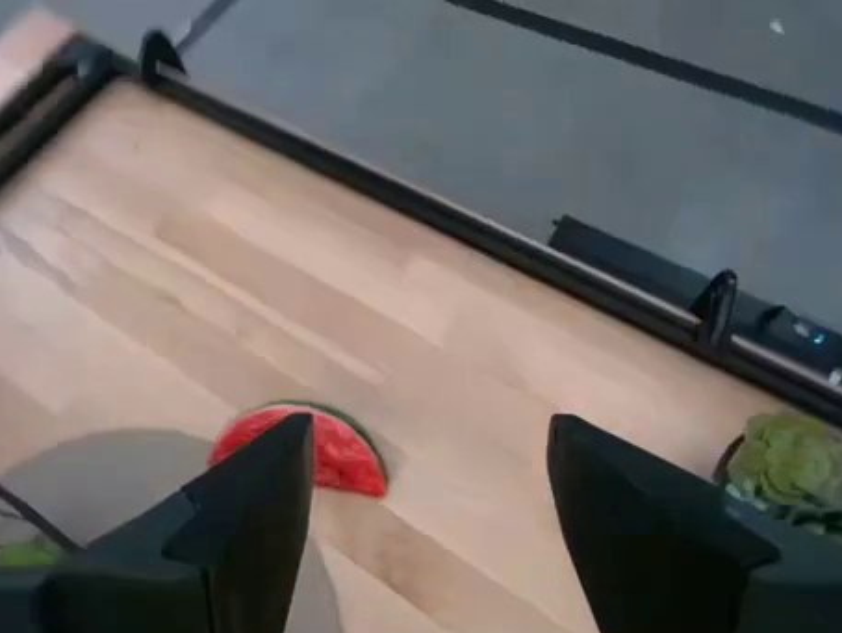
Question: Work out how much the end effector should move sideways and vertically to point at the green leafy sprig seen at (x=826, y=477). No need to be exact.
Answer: right: 28 centimetres, down: 17 centimetres

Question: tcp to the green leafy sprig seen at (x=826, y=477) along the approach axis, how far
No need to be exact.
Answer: 23 centimetres

